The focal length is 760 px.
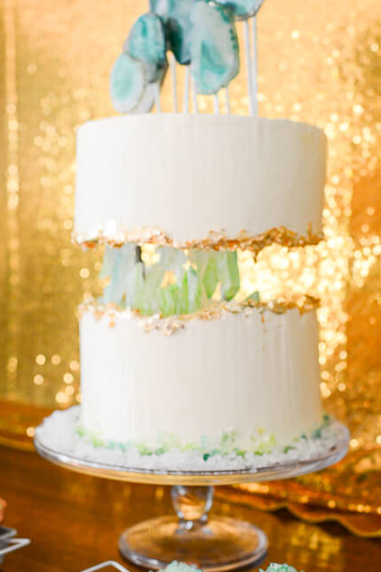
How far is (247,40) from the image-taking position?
2.99ft

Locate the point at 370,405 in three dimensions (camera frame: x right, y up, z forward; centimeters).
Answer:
(27, -18, 115)

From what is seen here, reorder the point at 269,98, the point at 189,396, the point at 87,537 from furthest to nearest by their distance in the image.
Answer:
1. the point at 269,98
2. the point at 87,537
3. the point at 189,396

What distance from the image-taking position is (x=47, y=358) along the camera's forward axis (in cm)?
153

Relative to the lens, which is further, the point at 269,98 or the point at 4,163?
the point at 4,163

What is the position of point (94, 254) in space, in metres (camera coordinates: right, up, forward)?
(-0.18, 0.06, 1.45)

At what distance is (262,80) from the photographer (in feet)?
4.04

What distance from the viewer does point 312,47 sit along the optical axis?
118 centimetres

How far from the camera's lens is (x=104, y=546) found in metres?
0.99

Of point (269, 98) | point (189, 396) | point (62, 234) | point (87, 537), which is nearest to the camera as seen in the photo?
point (189, 396)

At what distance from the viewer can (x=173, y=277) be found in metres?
0.88

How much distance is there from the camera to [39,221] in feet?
5.05

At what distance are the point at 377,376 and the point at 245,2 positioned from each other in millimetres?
578

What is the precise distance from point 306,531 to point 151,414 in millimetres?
391

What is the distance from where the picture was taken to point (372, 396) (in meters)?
1.14

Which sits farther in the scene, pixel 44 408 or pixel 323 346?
pixel 44 408

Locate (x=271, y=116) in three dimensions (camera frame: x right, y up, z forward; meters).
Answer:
(0.13, 0.27, 1.23)

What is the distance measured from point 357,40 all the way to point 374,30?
28 millimetres

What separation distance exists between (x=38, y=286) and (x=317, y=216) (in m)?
0.82

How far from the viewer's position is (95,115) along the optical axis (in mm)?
1450

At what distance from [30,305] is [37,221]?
0.56ft

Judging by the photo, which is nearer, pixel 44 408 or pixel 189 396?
pixel 189 396

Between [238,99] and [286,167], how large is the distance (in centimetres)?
47
